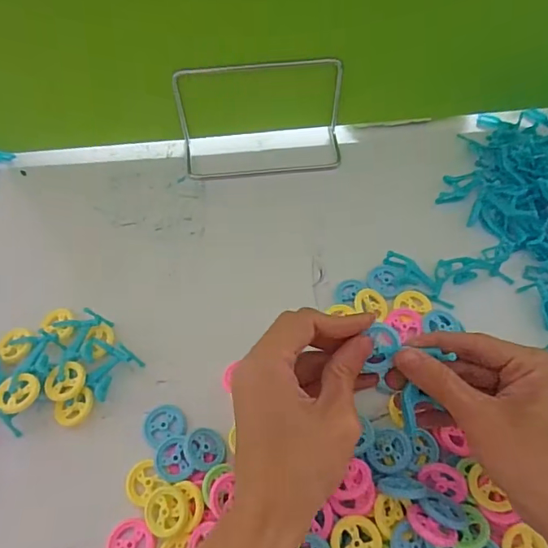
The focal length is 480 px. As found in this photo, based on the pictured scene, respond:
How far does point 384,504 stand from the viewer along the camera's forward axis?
0.975 feet

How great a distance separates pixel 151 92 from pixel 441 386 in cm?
39.3

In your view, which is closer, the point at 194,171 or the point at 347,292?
the point at 347,292

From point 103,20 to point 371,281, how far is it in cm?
33.5

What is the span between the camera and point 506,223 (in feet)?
1.370

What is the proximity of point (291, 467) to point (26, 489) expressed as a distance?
0.220 meters

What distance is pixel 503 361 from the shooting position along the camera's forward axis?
27.2 cm

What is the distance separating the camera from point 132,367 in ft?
1.193

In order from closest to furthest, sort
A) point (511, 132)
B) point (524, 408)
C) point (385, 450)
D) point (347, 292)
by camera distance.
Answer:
point (524, 408) → point (385, 450) → point (347, 292) → point (511, 132)

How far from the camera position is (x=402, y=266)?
396 mm

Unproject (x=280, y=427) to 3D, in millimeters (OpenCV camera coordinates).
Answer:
(3, 76, 239)

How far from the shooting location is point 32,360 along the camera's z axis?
353 mm

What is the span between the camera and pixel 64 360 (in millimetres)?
360

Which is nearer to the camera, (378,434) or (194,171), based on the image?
(378,434)

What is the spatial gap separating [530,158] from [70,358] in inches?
16.53

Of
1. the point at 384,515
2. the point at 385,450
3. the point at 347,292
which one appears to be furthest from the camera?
the point at 347,292

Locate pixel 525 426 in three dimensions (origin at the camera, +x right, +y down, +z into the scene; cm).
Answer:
(12.8, 7.8, 24.6)

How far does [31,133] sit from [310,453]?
0.381 metres

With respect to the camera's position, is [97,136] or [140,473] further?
[97,136]

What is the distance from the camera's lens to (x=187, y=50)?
1.620 feet

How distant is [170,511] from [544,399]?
8.99 inches

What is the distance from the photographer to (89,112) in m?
0.458

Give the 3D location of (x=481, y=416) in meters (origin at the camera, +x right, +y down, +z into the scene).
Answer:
(0.110, 0.076, 0.256)
